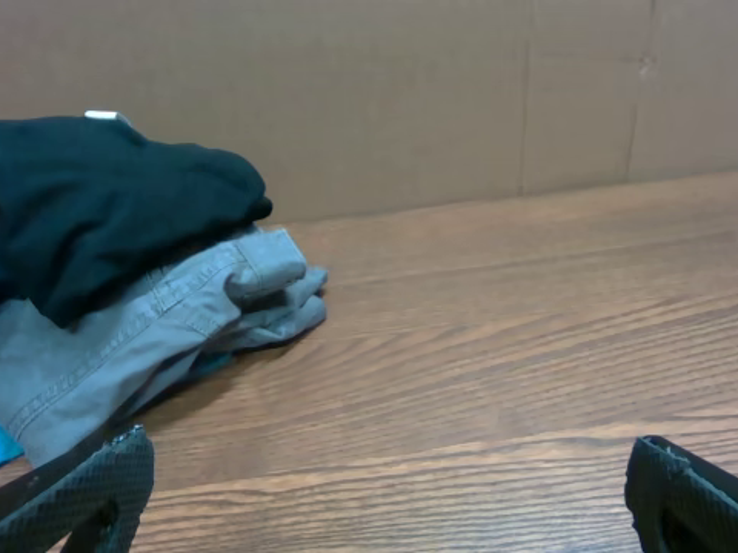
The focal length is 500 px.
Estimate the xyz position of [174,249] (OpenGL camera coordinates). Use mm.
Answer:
(-129, 18, -339)

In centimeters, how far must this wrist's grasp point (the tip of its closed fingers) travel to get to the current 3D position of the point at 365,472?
21.4

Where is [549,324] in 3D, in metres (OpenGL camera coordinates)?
(0.145, -0.039, -0.393)

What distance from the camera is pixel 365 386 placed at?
14.06 inches

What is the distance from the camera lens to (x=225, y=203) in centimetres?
38.5

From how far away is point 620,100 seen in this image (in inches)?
22.82

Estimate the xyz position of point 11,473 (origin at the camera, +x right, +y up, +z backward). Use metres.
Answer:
(-0.224, -0.124, -0.321)

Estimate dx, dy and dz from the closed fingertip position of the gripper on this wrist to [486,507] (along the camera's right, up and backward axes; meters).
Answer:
(0.059, -0.090, -0.169)

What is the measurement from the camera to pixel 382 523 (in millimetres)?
264

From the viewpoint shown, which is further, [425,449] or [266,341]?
[266,341]

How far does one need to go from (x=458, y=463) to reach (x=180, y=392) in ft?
0.686

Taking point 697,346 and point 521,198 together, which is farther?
point 521,198

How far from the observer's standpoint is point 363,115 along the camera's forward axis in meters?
0.564

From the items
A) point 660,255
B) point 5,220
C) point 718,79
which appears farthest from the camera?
point 718,79

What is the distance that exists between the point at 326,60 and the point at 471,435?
412 millimetres

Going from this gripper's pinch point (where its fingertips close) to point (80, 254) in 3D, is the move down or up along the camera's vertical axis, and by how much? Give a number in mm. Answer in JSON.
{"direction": "up", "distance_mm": 47}

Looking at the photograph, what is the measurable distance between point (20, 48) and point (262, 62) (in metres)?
0.233

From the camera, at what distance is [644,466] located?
8.7 cm

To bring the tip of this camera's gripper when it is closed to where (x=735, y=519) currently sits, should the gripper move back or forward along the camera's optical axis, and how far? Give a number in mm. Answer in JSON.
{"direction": "back", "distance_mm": 31}

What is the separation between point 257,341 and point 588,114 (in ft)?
1.539

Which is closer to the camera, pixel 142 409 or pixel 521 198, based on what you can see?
pixel 142 409

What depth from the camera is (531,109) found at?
57.5cm

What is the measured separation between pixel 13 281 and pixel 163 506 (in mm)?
158

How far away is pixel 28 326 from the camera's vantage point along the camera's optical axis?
0.317 metres

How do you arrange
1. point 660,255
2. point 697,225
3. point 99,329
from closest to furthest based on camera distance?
point 99,329, point 660,255, point 697,225

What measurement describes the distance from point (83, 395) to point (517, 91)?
20.17 inches

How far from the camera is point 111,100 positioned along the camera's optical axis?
537mm
